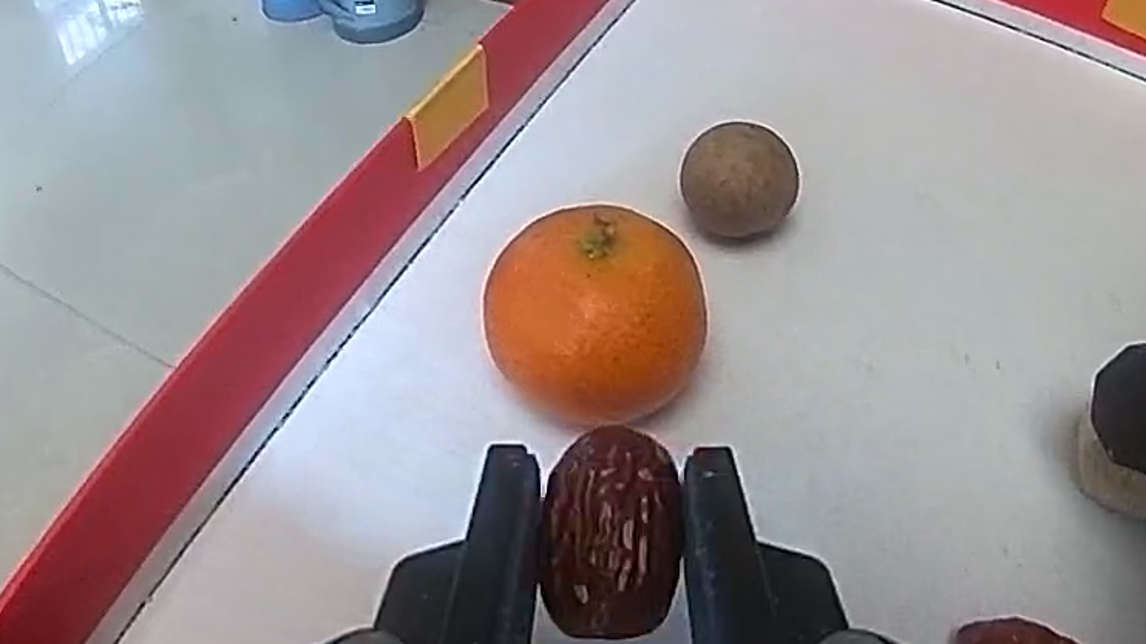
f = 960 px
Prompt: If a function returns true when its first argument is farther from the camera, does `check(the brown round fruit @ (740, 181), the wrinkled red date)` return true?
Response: yes

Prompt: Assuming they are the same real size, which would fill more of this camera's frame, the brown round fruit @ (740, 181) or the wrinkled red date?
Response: the wrinkled red date

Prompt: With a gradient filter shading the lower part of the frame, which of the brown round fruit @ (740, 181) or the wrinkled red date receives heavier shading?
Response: the wrinkled red date

